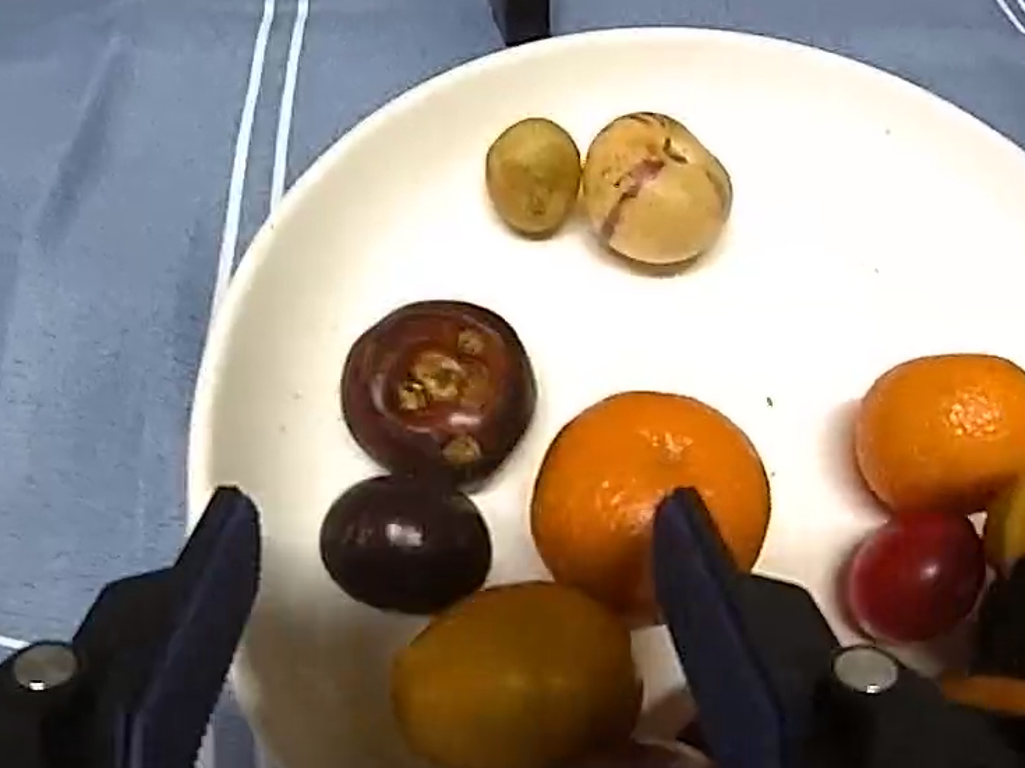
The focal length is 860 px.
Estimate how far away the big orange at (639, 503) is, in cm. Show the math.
Actual size ≈ 4.3 cm
Edges: (542, 560), (749, 441)
Size in pixels = √((749 - 542)² + (560 - 441)²) = 239 px
Distance from the camera = focal length × actual size / size in pixels = 860 × 4.3 / 239 = 15.5 cm
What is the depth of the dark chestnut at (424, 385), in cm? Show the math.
Actual size ≈ 4.0 cm
Edges: (343, 369), (533, 408)
Size in pixels = √((533 - 343)² + (408 - 369)²) = 194 px
Distance from the camera = focal length × actual size / size in pixels = 860 × 4.0 / 194 = 17.7 cm
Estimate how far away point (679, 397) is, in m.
0.156
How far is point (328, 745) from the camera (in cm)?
12.9
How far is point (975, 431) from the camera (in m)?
0.147
